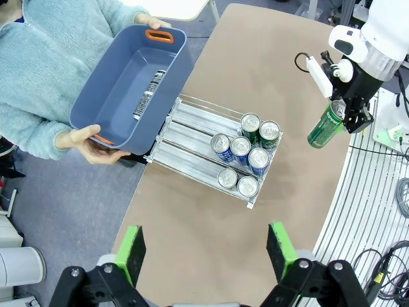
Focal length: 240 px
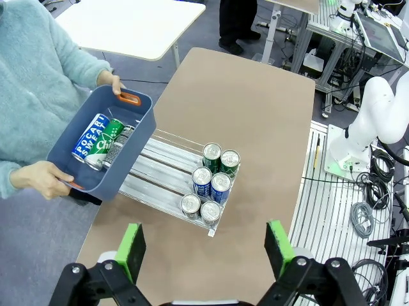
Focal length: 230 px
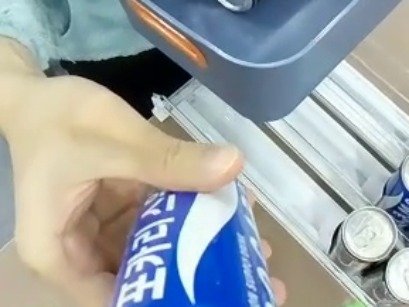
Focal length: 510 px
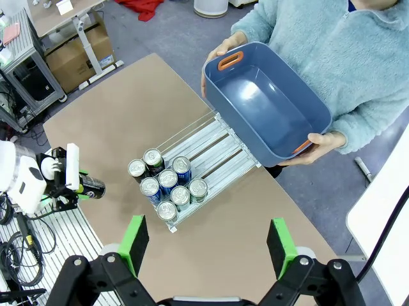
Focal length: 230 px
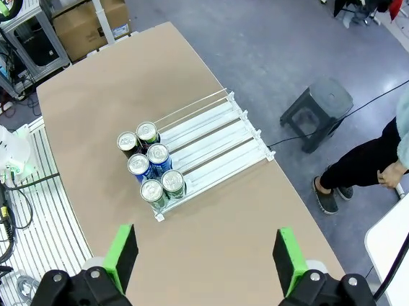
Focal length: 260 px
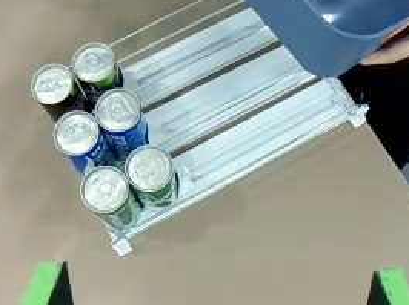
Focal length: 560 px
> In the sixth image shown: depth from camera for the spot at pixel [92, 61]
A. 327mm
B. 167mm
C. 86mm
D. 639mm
D
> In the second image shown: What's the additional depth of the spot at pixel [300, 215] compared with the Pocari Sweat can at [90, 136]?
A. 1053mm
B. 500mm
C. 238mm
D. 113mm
C
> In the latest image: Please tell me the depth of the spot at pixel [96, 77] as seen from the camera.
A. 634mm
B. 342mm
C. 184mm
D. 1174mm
A
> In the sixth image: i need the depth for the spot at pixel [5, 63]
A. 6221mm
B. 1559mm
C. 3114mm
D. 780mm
D
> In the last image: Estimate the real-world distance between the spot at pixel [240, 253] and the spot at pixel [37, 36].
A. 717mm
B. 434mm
B
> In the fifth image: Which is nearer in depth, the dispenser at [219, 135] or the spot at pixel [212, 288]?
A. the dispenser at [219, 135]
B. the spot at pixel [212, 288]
B
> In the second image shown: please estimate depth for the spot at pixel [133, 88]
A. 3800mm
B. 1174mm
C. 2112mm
C
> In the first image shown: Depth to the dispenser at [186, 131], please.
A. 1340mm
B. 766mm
B
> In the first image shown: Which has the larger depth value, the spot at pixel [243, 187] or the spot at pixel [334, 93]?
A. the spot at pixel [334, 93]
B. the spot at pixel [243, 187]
B
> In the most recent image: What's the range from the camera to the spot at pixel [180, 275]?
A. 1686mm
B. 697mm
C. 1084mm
B
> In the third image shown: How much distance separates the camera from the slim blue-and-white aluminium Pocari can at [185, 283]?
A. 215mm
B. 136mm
B
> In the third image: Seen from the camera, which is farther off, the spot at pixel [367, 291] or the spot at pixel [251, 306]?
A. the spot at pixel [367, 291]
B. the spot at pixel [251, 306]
A
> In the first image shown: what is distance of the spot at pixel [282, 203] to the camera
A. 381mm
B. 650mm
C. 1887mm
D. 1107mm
B
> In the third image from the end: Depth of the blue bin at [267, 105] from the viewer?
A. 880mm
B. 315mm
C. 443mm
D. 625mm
D
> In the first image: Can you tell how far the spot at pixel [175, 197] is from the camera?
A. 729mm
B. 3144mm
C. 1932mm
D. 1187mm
A
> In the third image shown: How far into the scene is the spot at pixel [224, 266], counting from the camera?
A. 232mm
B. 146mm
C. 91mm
B
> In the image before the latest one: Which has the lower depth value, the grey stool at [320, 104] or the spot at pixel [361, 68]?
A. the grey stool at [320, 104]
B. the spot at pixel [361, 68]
A
